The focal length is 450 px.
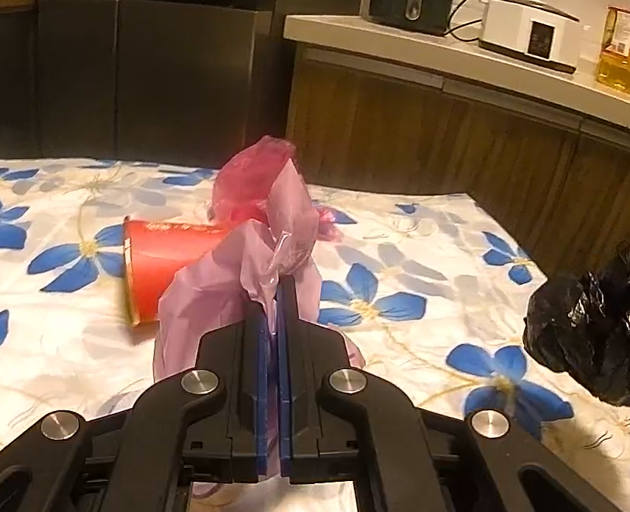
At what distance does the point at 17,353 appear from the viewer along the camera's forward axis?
0.226m

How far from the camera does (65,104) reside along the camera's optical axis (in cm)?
102.2

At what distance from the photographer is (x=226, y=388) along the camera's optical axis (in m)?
0.087

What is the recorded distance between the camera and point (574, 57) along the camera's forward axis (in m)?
0.935

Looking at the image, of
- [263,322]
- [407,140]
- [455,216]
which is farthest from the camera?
[407,140]

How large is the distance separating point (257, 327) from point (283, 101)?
3.106 feet

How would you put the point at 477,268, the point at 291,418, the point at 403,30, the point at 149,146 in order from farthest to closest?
the point at 403,30
the point at 149,146
the point at 477,268
the point at 291,418

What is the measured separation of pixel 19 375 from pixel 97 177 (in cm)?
28.9

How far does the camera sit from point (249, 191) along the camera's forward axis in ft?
1.232

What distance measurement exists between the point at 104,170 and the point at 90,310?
0.249 metres

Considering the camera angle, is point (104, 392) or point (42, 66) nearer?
point (104, 392)

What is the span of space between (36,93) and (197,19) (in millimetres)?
617

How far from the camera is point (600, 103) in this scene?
0.709 m

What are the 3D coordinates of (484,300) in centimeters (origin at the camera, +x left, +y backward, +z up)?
(-15.1, -38.5, -4.3)

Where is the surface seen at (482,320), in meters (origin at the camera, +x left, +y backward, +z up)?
(-0.138, -0.356, -0.056)

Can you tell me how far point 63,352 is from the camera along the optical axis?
241 mm

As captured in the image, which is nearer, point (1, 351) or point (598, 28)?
point (1, 351)

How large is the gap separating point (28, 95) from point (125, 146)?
46.9 cm

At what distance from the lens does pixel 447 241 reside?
19.21 inches

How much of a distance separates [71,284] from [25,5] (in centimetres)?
113.6

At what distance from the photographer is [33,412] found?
0.200 metres

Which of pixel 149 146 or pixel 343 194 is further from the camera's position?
pixel 149 146

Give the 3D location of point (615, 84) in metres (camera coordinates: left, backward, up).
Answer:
(-0.810, -0.946, 0.407)
